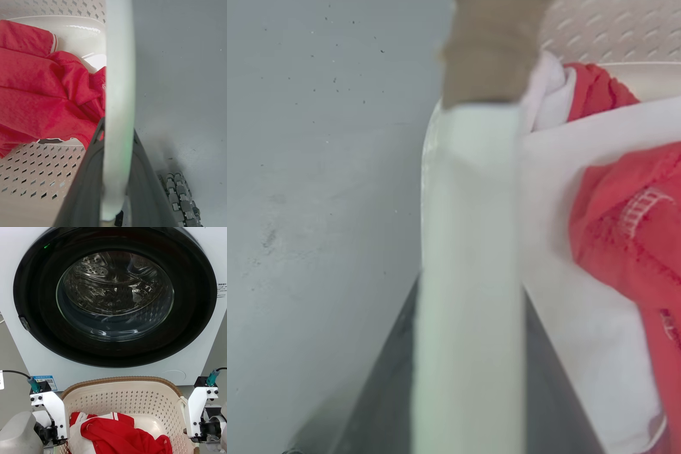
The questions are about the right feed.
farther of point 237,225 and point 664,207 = point 237,225
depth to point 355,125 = 0.43 m
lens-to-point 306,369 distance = 0.44 m
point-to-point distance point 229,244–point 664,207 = 0.40 m
